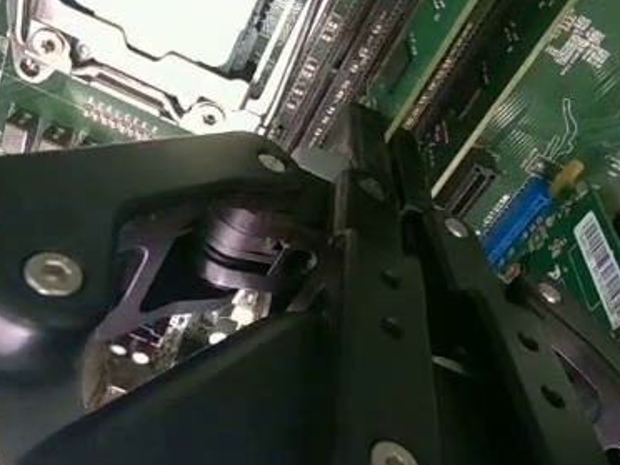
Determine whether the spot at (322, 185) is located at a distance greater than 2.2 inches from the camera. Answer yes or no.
Yes.
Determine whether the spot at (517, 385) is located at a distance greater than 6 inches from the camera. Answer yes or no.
No.
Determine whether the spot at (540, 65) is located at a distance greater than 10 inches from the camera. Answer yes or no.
No.
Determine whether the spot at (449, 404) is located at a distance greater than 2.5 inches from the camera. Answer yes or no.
Yes.
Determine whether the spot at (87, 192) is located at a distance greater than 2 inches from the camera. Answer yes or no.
Yes.
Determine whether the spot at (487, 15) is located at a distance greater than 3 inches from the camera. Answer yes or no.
Yes.
